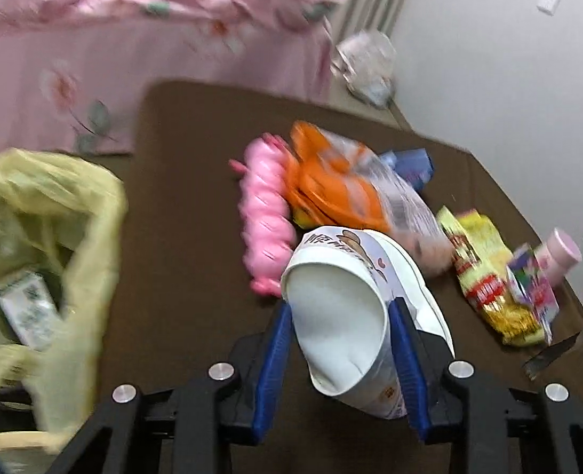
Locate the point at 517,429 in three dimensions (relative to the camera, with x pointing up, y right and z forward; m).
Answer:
(-0.049, 0.053, 0.056)

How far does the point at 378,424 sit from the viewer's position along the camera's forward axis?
0.539 ft

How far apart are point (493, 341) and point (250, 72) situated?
0.493 m

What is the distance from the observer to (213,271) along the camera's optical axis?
20.5 centimetres

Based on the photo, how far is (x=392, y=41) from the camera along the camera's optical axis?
1.836 m

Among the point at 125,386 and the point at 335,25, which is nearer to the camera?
the point at 125,386

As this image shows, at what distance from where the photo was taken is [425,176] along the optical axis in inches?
13.42

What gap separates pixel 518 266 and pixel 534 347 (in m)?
0.089

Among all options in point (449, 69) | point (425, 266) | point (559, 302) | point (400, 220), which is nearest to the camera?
point (425, 266)

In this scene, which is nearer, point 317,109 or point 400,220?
point 400,220

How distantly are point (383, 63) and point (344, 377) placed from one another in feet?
6.298

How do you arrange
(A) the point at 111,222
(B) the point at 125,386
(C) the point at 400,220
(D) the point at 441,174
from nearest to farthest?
(B) the point at 125,386 → (A) the point at 111,222 → (C) the point at 400,220 → (D) the point at 441,174

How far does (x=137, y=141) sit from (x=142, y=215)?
104 mm

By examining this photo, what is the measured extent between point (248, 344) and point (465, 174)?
0.477 m

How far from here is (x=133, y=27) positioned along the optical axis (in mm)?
399

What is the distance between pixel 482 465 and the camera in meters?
0.042

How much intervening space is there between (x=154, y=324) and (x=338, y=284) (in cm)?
11.7

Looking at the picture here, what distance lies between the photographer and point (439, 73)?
132.1 cm

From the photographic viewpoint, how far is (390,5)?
5.691ft

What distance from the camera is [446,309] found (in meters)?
0.244

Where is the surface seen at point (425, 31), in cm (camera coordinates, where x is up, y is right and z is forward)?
(114.2, 70.2, 143.4)

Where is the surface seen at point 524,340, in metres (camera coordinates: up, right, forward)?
(-0.094, 0.200, 0.222)

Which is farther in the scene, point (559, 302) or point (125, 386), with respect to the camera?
point (559, 302)
